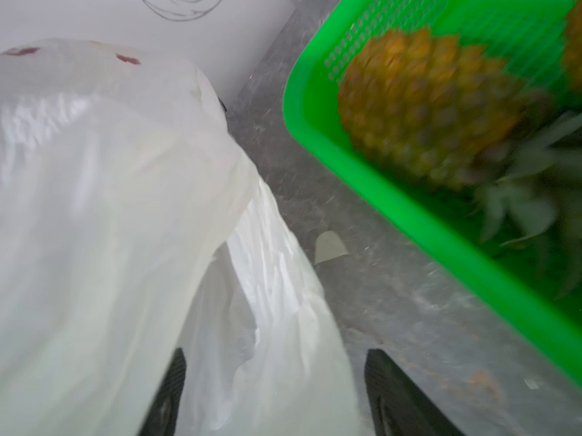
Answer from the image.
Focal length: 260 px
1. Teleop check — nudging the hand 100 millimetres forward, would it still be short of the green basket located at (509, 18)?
Yes.
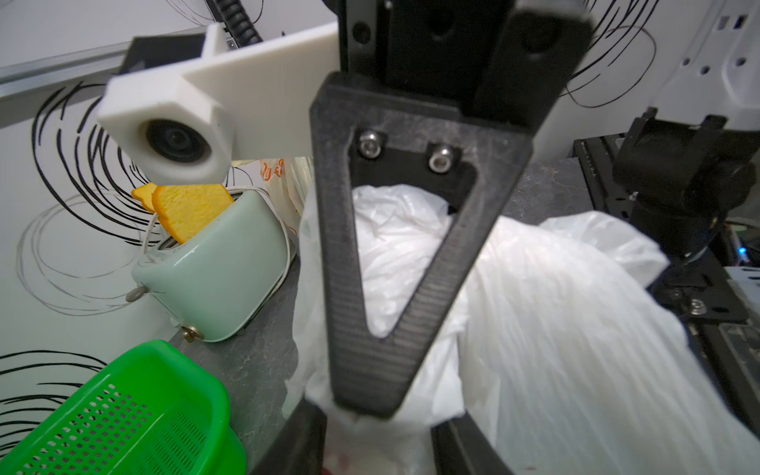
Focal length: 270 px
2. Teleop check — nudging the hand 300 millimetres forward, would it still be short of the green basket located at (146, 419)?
No.
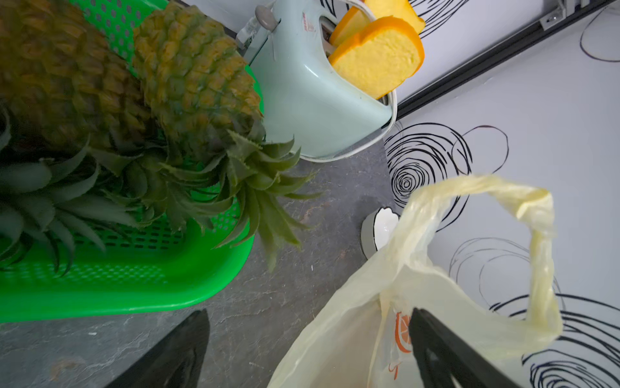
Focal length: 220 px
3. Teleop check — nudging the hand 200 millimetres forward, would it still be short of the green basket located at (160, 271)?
No.
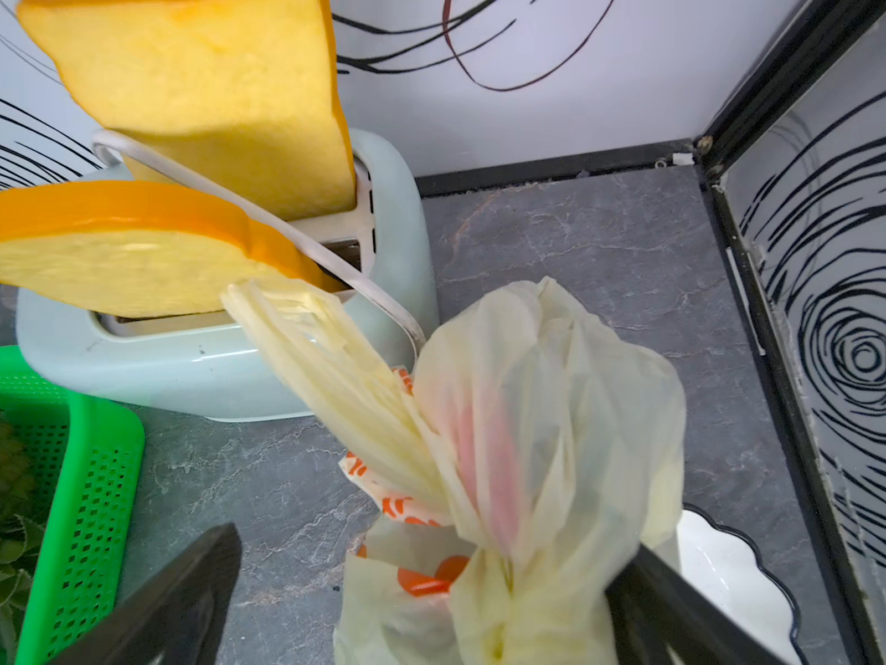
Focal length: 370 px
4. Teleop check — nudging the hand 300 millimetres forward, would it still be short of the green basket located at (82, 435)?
No.
